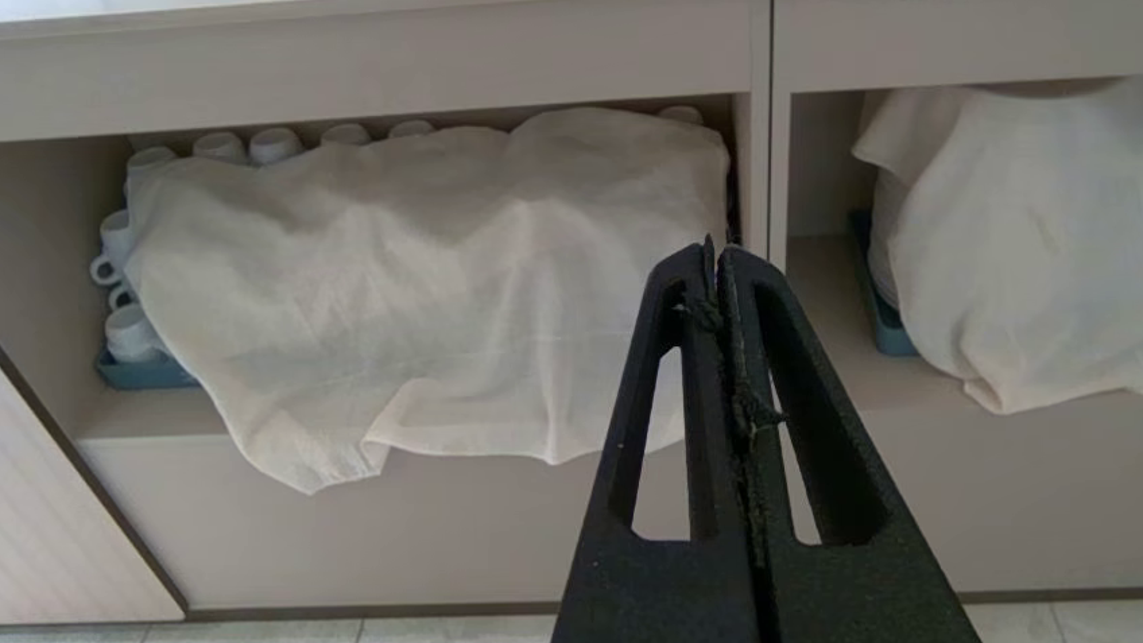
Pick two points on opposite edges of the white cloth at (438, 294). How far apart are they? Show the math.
Real size: about 38.7 cm
Endpoints: (418, 136), (459, 454)
Apparent size = sqrt((459 - 418)^2 + (454 - 136)^2) = 321 px
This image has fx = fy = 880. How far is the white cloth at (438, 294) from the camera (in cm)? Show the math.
Distance = focal length * real size / apparent size = 880 * 38.7 / 321 = 106.1 cm
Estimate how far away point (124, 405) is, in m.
1.054
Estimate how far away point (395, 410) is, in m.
0.998
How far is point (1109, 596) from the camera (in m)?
1.189
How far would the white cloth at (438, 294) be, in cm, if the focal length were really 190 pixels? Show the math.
Distance = focal length * real size / apparent size = 190 * 38.7 / 321 = 22.9 cm
